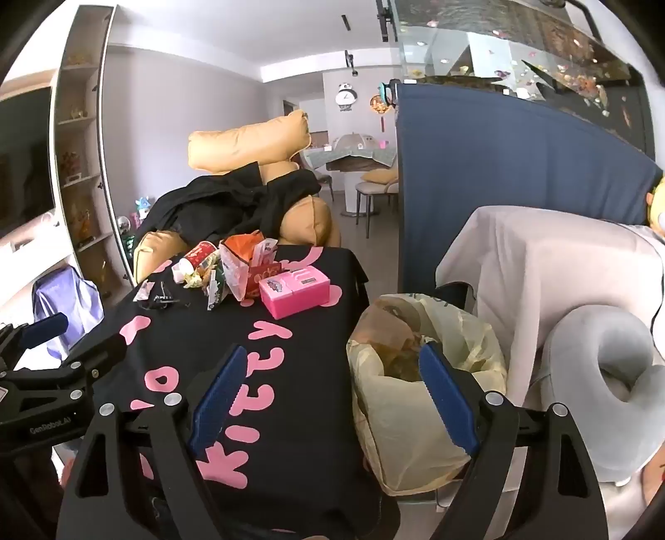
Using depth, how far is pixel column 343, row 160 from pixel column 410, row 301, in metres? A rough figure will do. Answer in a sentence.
Pixel column 343, row 160 and pixel column 410, row 301 are 2.48 m apart.

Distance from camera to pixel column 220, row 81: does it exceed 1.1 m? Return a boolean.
True

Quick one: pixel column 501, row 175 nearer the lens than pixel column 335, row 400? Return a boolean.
False

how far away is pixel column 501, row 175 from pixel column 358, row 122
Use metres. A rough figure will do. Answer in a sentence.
The straight-line distance between pixel column 358, row 122 and pixel column 501, row 175 is 4.19 m.

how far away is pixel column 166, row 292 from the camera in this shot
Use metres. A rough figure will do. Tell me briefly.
Pixel column 166, row 292 is at a depth of 0.50 m.

